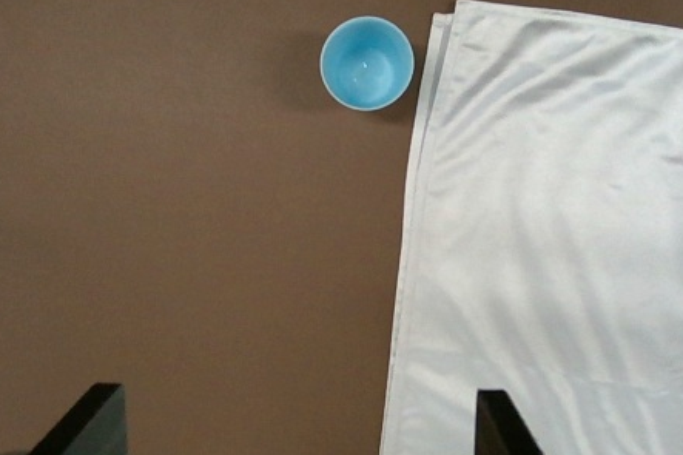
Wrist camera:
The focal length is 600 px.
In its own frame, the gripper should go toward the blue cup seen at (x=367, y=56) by 3.7 centimetres right and 15.3 centimetres up.
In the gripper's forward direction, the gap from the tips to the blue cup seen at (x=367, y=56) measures 42.0 centimetres.
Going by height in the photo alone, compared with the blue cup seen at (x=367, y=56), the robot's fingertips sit lower.
